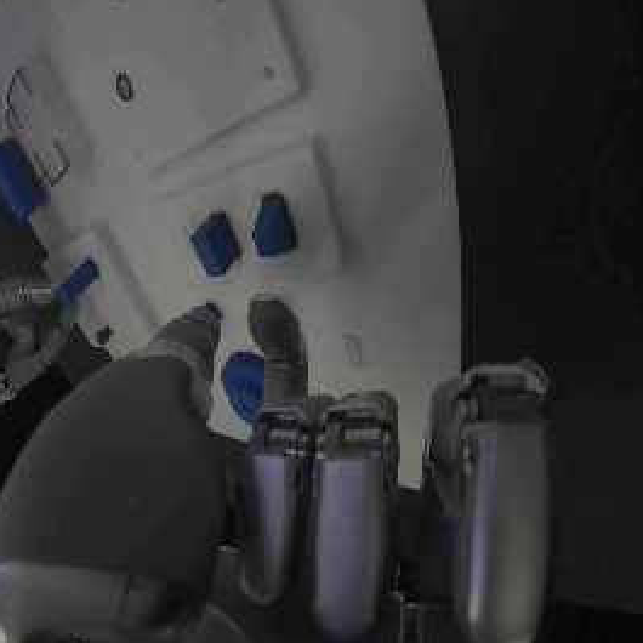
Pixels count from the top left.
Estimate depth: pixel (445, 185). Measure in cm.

About 12.6cm.

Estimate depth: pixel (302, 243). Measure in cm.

About 15.4cm.

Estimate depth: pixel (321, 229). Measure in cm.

About 14.6cm.

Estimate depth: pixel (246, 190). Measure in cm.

About 14.7cm.

